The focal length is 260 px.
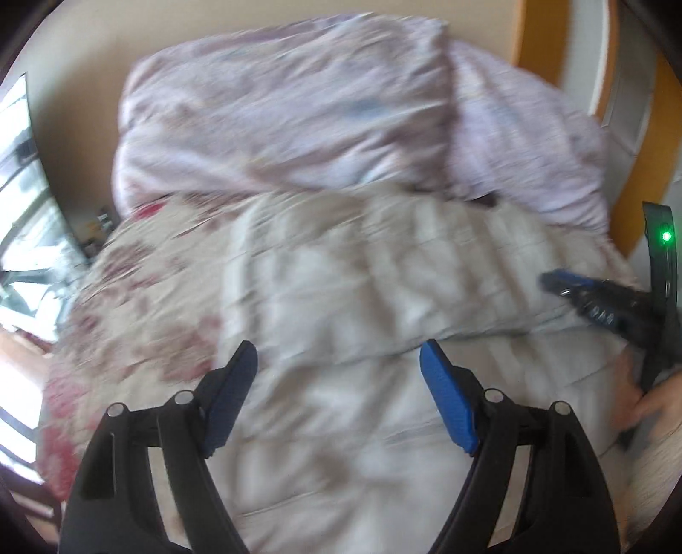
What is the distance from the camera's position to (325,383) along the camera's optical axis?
0.173 metres

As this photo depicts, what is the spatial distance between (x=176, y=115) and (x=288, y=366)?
44.5 centimetres

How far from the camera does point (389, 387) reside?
0.536ft

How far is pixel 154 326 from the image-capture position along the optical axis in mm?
221

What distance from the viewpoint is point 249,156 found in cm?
34.6

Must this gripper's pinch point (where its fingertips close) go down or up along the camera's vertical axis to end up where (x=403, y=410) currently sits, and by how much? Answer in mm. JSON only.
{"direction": "down", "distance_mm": 50}

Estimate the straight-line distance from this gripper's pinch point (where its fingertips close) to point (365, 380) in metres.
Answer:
0.056

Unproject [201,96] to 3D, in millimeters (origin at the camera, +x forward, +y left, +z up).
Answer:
(316, 233, 305)

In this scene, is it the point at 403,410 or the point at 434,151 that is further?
the point at 434,151

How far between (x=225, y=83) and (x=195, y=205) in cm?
21.4

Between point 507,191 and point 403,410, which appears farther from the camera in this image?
point 507,191

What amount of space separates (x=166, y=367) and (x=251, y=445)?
4.62 inches

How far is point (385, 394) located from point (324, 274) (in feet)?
0.371

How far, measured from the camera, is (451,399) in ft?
0.257

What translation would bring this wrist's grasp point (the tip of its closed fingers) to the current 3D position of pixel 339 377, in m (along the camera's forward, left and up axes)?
(0.044, 0.000, -0.035)

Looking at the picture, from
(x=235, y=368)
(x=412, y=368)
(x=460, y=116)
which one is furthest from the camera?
(x=460, y=116)

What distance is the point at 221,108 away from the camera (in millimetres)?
333

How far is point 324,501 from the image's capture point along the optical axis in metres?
0.117

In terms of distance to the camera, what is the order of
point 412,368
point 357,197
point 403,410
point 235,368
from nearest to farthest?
point 235,368 < point 403,410 < point 412,368 < point 357,197

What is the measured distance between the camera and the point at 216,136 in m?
0.339

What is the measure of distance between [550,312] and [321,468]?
10.04 inches

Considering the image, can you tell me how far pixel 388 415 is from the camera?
15.0cm

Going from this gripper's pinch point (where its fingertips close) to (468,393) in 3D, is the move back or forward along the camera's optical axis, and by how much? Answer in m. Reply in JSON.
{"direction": "back", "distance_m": 0.057}

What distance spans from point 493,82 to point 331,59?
28.6 cm

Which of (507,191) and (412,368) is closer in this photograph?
(412,368)

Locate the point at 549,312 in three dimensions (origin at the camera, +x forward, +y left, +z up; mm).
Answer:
(204, -217, -36)

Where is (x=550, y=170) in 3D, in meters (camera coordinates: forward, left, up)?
(0.353, -0.410, 0.209)
